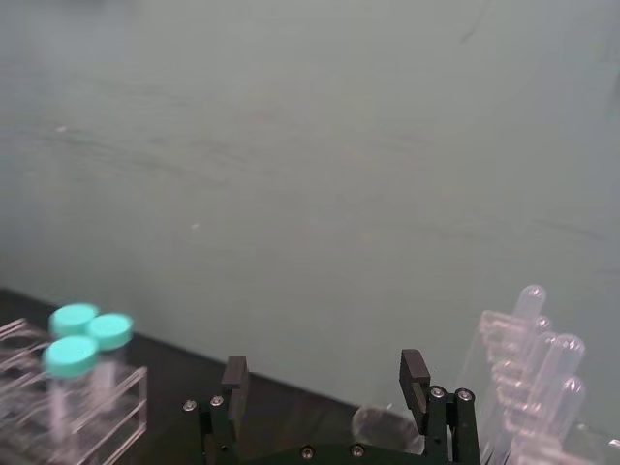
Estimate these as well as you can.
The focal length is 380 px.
Seen from the camera, which is farther off, pixel <468, 15> or pixel <44, 58>?
pixel <44, 58>

Is distance camera to pixel <605, 179> smaller than 1000 mm? (Y/N)
Y

ok so pixel <26, 212> and pixel <316, 272>, which one is further away from the camera in this shot
pixel <26, 212>

How far does the camera sit from pixel <44, 71>?
751 mm

